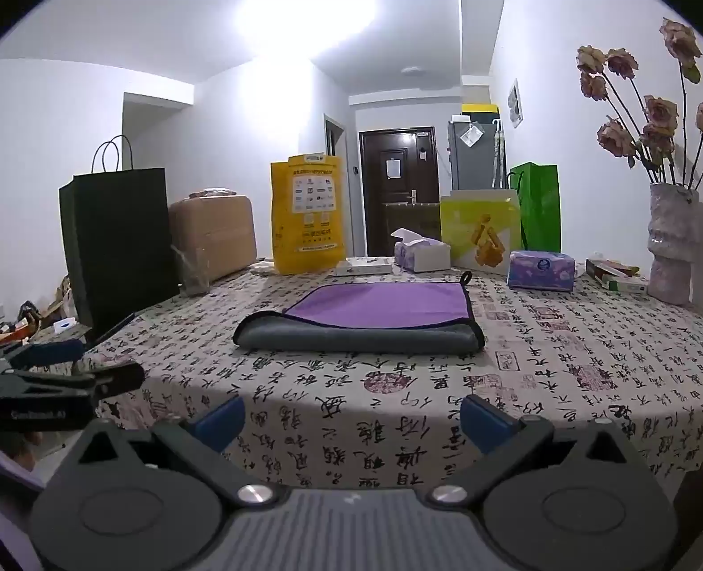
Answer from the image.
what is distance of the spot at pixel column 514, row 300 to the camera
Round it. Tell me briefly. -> Approximately 51 cm.
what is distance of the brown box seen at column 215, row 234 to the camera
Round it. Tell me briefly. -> Approximately 84 cm.
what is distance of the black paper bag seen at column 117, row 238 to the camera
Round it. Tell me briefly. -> Approximately 58 cm.
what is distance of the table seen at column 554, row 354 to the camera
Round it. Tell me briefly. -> Approximately 31 cm.
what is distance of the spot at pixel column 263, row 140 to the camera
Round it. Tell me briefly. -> Approximately 308 cm.
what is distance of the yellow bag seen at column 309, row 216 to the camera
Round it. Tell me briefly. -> Approximately 82 cm.
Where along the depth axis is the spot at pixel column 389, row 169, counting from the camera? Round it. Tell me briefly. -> 498 cm.
